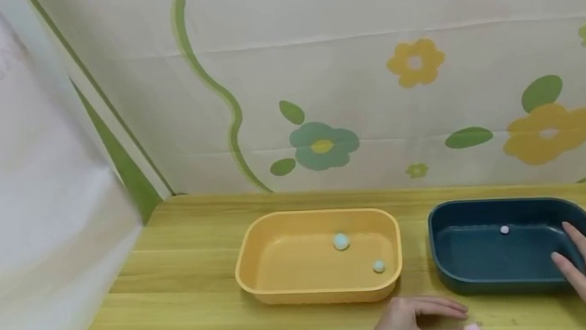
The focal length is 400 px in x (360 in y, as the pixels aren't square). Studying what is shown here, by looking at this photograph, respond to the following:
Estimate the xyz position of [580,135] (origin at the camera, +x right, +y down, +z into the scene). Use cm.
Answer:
(47.8, -5.7, 60.7)

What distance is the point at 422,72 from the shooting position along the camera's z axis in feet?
1.860

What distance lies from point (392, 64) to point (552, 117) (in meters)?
0.282

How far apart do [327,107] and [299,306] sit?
34.0 cm

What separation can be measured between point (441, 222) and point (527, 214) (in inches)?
5.82

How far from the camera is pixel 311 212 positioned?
0.682 metres

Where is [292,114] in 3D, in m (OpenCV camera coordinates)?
(0.000, -0.090, 0.658)

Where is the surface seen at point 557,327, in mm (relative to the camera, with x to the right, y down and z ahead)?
(360, 247, 490)

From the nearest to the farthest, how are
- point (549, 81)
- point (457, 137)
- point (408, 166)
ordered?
1. point (549, 81)
2. point (457, 137)
3. point (408, 166)

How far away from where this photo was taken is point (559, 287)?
1.749 feet

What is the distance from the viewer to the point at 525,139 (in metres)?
0.630

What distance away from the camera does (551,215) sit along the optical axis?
62.1 centimetres

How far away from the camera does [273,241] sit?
0.674 m

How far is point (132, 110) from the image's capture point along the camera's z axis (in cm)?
71.0

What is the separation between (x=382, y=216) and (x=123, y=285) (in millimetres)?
446

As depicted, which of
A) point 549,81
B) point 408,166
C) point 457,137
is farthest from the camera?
point 408,166

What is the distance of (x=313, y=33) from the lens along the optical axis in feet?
1.807

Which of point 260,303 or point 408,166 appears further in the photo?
point 408,166

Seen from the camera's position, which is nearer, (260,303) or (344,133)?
(260,303)

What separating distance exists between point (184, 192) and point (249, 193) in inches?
5.35

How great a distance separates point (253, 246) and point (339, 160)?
22.6 cm

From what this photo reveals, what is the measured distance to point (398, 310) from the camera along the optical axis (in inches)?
19.41
